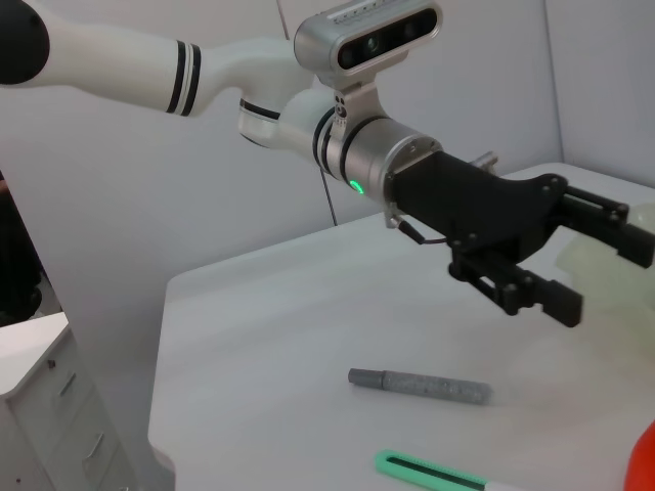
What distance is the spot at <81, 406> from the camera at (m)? ~1.442 meters
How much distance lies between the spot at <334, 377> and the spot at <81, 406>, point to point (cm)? ~111.8 centimeters
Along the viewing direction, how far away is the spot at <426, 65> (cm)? ~90.1 centimeters
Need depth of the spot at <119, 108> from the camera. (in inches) ~32.3 inches
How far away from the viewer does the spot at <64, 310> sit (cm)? ~88.6 centimeters
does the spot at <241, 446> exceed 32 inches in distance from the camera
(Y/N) N
